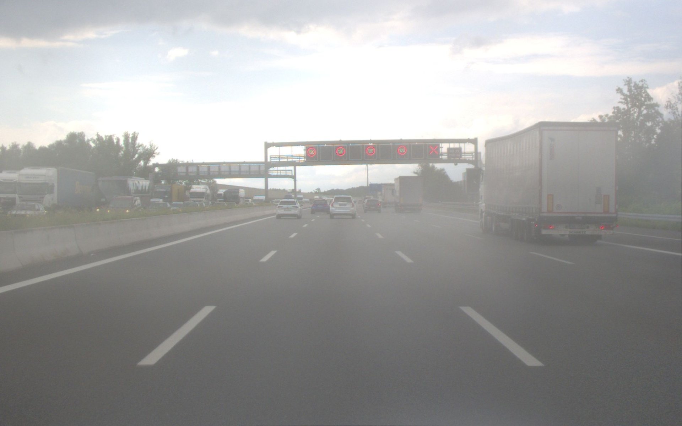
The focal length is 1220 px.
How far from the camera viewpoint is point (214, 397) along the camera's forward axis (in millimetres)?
9337

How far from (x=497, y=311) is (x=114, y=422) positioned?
359 inches

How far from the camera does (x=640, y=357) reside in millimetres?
11808

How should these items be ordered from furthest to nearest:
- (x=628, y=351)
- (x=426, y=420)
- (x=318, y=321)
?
(x=318, y=321), (x=628, y=351), (x=426, y=420)

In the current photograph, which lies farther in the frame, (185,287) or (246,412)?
(185,287)

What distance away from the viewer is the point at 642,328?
14374mm

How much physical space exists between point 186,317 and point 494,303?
486 cm

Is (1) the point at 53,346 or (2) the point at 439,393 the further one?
(1) the point at 53,346

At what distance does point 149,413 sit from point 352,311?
25.8ft

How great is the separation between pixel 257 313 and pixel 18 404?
7326 mm

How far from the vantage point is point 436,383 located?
401 inches

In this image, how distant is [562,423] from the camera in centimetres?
839

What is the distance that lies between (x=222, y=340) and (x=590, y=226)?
26.8m

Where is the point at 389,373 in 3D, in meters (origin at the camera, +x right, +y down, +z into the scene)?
(0.45, 1.44, 10.69)

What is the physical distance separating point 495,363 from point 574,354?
1.06 metres

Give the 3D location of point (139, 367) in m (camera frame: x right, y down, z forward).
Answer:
(-1.81, 1.43, 11.02)

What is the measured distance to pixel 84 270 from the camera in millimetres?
25109

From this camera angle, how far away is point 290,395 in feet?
31.1

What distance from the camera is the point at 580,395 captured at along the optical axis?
9547 mm

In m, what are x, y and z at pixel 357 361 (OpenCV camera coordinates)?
(0.17, 1.43, 11.43)

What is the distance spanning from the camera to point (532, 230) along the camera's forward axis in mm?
42693

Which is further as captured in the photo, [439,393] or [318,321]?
[318,321]

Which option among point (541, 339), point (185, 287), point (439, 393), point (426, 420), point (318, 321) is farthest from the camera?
point (185, 287)
